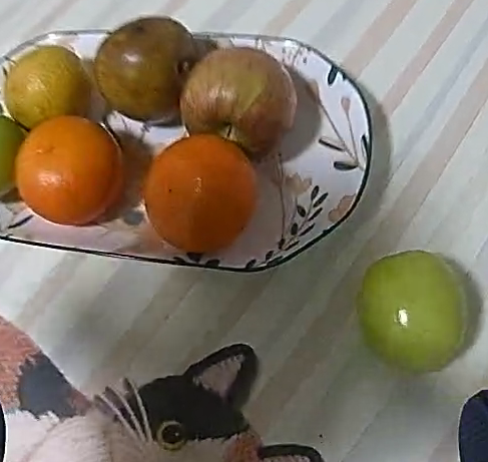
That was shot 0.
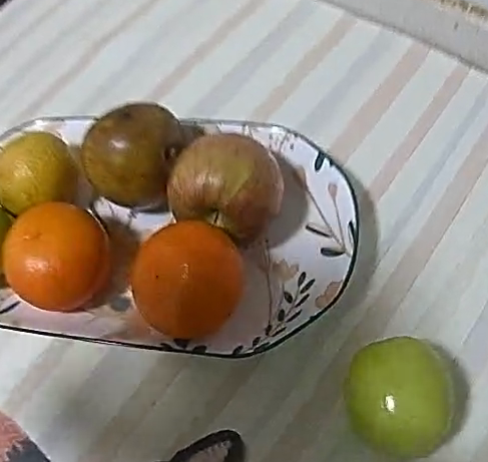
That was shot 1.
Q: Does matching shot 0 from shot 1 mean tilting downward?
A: yes
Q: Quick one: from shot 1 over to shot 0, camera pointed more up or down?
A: down
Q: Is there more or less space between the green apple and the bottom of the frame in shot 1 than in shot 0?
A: less
